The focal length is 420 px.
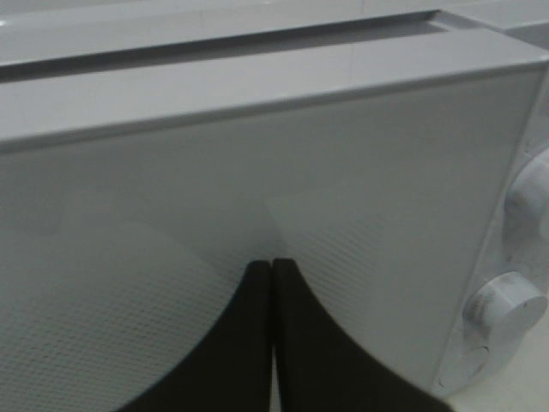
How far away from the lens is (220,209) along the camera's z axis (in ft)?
0.359

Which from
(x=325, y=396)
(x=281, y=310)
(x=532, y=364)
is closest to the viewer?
(x=325, y=396)

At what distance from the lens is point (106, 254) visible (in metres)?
0.105

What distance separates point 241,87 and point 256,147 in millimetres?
15

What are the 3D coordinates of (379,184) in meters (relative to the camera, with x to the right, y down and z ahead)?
(0.031, -0.001, 0.124)

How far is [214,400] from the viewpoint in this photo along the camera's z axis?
0.060m

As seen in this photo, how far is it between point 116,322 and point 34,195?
0.145 feet

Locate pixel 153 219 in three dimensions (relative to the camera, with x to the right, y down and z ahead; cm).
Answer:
(-2.9, 0.8, 10.4)

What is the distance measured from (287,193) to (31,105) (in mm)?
64

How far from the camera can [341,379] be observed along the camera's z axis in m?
0.065

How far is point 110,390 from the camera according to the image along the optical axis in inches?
5.14

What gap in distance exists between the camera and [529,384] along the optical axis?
0.967 ft

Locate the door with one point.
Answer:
(360, 172)

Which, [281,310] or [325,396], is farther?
[281,310]

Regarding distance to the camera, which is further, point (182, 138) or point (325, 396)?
point (182, 138)

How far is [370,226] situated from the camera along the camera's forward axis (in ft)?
0.434

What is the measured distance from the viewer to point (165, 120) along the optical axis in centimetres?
9.3

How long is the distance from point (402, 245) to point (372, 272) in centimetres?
1.4
